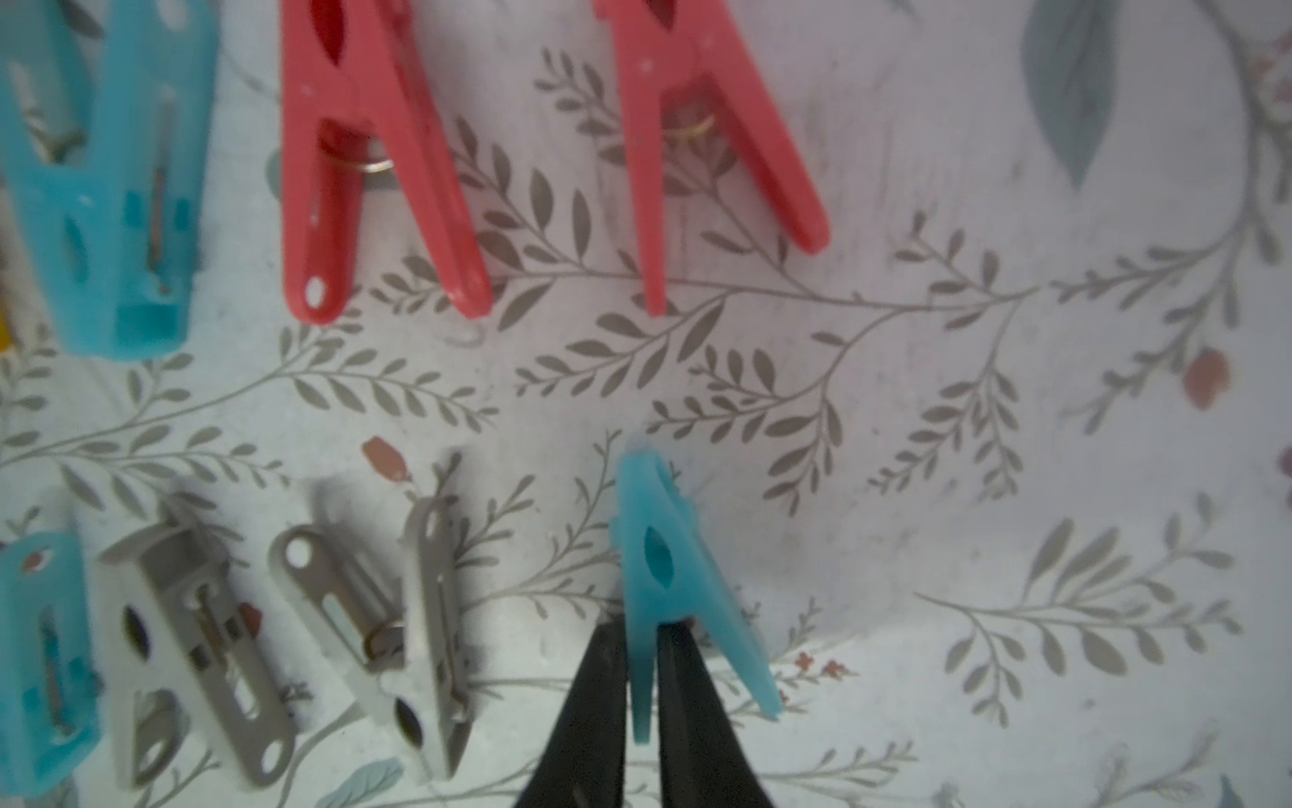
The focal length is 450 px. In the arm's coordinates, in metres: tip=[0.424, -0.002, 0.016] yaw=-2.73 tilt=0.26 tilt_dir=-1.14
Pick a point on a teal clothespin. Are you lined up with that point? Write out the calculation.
Teal clothespin: pixel (658, 561)
Going straight down, the gripper lands at: (643, 653)
Error right in the picture ≈ 0.002 m
Error up in the picture ≈ 0.024 m
Picture right, in the arm's axes = (cos(yaw), sin(yaw)) = (cos(-2.73), sin(-2.73)) = (-0.916, -0.400)
Picture up, in the arm's axes = (-sin(yaw), cos(yaw)) = (0.400, -0.916)
Move = error right × picture right + error up × picture up = 0.002 × (-0.916, -0.400) + 0.024 × (0.400, -0.916) = (0.008, -0.023) m
New position = tip + move = (0.424, -0.002) + (0.008, -0.023) = (0.432, -0.025) m
Length of the move = √(0.008² + (-0.023)²) = 0.024 m
Lined up (within 0.02 m)? 0.024 ≥ 0.02, so no
